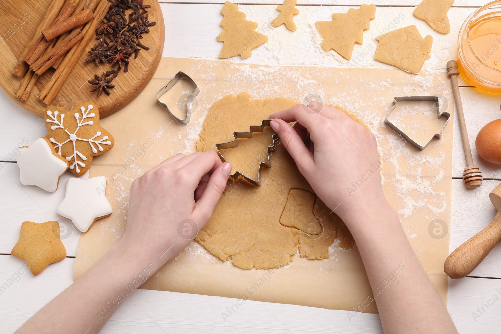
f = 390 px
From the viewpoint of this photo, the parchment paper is 48 centimetres away.
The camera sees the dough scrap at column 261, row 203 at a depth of 45 centimetres.
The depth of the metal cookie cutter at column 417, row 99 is 47 centimetres.
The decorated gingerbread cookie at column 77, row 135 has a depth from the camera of 46 centimetres.
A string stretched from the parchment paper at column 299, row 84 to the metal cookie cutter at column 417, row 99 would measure 14 centimetres.
